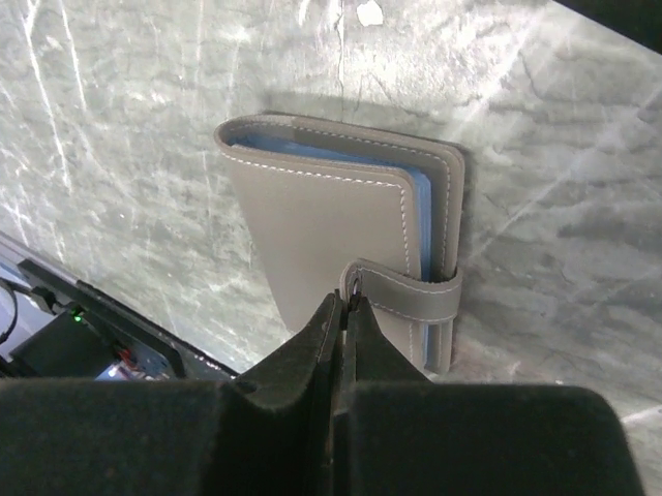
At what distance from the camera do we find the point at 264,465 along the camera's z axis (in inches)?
1.82

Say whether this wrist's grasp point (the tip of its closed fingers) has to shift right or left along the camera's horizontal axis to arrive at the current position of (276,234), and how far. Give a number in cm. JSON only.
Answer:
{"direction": "left", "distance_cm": 2.4}

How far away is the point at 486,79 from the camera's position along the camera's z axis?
4.18 inches

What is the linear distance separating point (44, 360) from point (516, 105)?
1.304ft

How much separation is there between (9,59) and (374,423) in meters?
0.276

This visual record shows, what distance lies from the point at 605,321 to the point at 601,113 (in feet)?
0.214

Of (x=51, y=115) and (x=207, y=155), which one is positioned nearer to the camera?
(x=207, y=155)

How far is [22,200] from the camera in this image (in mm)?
354

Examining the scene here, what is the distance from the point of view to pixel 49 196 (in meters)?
0.317

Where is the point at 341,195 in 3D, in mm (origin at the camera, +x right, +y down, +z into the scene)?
(3, -15, 132)

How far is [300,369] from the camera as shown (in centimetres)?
8.3

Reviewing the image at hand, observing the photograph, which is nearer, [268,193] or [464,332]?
[268,193]

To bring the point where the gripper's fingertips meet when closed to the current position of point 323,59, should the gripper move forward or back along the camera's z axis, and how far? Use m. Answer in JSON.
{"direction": "back", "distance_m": 0.020}

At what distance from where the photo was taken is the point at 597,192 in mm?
107

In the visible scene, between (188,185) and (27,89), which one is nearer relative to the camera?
(188,185)

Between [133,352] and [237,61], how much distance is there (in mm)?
331

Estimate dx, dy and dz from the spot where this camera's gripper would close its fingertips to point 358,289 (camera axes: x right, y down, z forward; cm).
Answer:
(0.4, -0.4, -0.1)

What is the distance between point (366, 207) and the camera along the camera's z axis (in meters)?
0.131

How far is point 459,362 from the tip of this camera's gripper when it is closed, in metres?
0.062

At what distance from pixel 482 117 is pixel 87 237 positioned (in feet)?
0.979

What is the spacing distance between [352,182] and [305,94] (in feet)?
0.116

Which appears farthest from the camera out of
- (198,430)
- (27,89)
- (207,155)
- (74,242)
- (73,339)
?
(73,339)

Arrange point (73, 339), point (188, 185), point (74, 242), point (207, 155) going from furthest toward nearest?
point (73, 339)
point (74, 242)
point (188, 185)
point (207, 155)

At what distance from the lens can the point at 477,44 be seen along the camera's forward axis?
4.04 inches

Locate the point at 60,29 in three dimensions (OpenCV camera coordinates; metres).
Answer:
(-0.111, -0.090, 0.192)

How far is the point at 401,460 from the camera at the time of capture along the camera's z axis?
29 mm

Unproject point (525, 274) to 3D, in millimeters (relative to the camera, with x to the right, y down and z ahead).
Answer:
(60, 8, 134)
